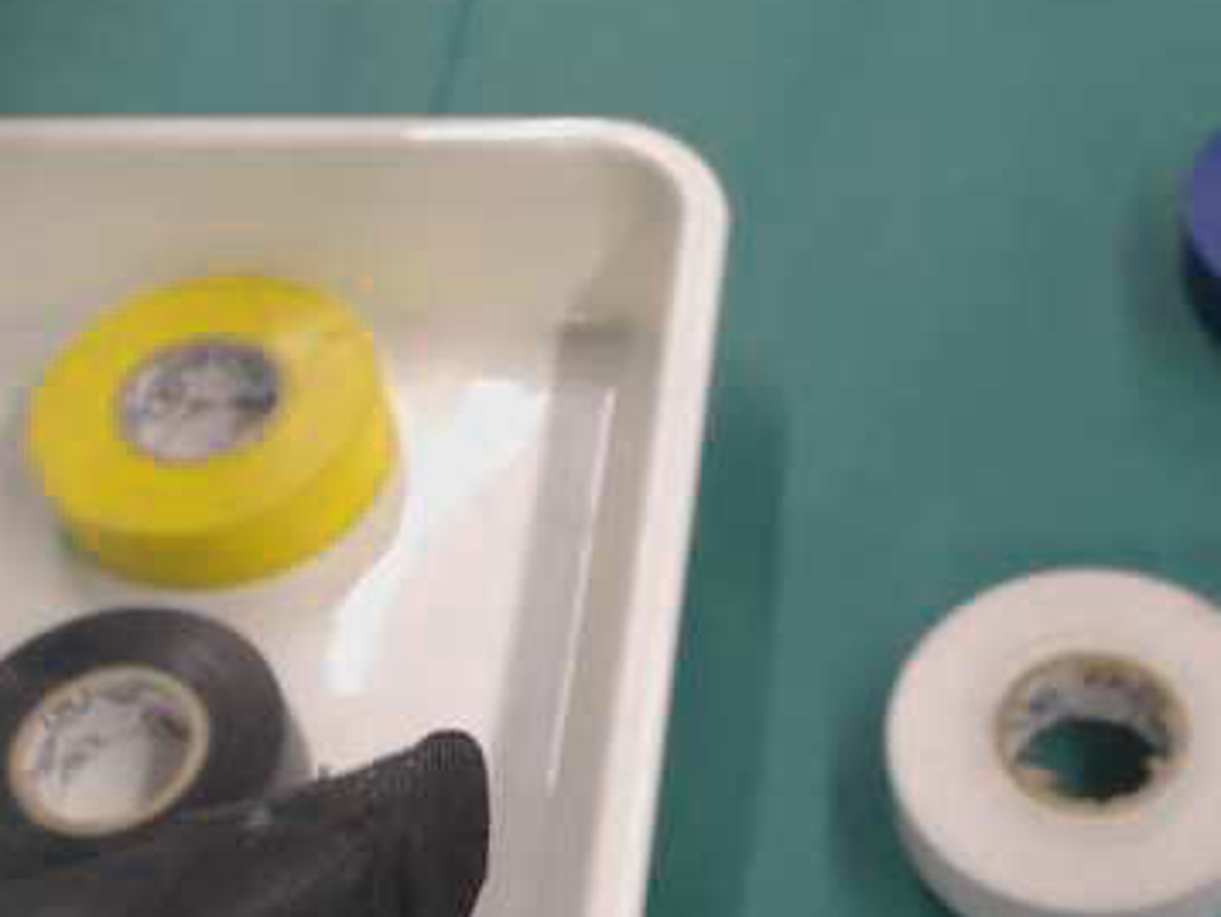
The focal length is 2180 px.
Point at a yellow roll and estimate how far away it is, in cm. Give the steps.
Location: (217, 425)
Edges: (34, 477), (382, 390)
Apparent span = sqrt((382 - 34)^2 + (477 - 390)^2) = 359 px
Physical span ≈ 7.3 cm
Depth = focal length * physical span / apparent span = 2180 * 7.3 / 359 = 44.3 cm
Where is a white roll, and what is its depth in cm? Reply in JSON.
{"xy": [1082, 877], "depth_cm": 39.1}
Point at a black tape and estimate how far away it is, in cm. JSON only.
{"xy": [186, 662], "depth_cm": 42.1}
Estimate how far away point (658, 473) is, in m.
0.42
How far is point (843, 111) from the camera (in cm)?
53.1
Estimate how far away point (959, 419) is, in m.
0.47
